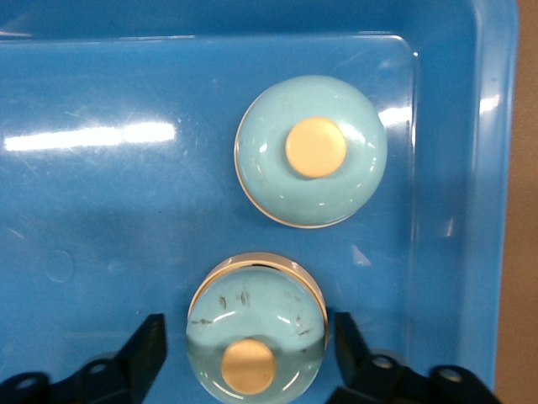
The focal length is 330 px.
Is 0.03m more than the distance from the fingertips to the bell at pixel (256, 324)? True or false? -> False
